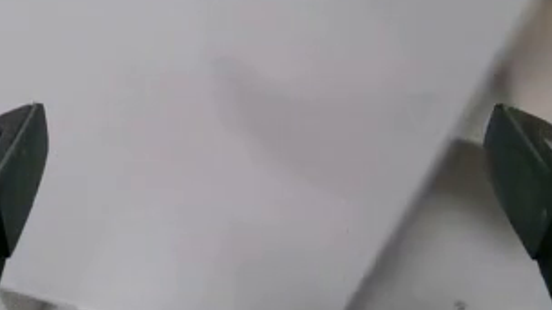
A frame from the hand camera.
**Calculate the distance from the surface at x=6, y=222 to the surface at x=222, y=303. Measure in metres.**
0.34 metres.

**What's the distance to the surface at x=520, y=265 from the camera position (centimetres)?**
58 centimetres.

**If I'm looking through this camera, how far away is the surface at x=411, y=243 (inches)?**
23 inches.

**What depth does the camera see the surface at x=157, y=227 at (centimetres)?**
37 centimetres.

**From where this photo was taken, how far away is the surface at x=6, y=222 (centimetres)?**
10 centimetres.

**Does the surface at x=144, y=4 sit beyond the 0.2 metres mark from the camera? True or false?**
True.

